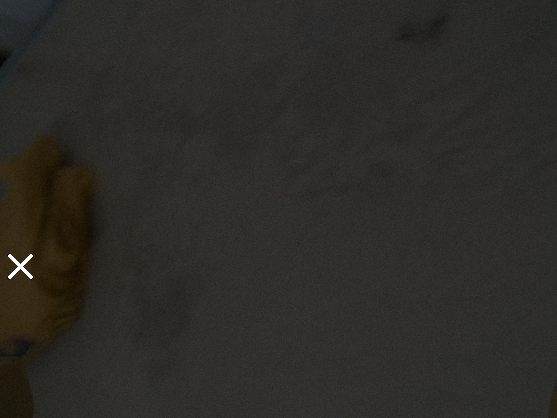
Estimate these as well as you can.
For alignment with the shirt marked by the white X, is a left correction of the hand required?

yes

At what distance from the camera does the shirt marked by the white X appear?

Relative to the camera, the shirt marked by the white X sits at a depth of 17.6 inches.

